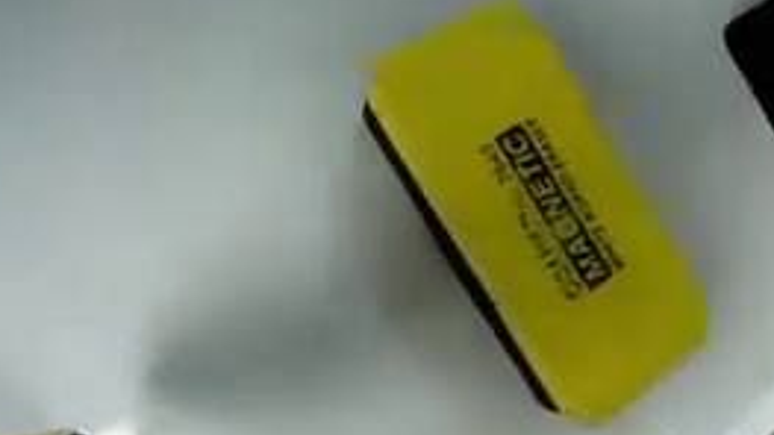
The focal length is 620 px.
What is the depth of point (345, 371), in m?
0.16
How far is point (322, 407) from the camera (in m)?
0.15
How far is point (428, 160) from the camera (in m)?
0.15
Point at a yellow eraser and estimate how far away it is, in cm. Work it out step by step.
Pixel: (492, 136)
Endpoints: (432, 37), (646, 388)
Size in pixels = √((646 - 432)² + (388 - 37)²) = 411 px
True size ≈ 10.7 cm
Depth = focal length × true size / size in pixels = 620 × 10.7 / 411 = 16.1 cm
